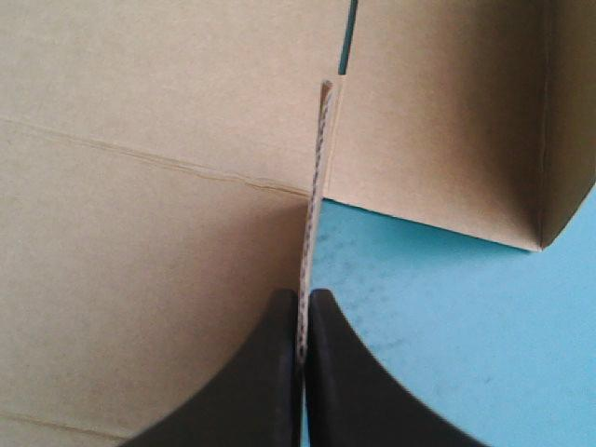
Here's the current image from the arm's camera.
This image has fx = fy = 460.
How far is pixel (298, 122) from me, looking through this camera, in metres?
0.201 m
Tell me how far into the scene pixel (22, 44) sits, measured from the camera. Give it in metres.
0.187 m
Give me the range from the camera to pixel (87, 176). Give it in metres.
0.178 m
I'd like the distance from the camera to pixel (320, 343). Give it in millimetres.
91 mm
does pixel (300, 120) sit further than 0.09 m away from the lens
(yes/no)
yes
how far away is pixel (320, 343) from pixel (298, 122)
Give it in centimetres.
12.7 cm
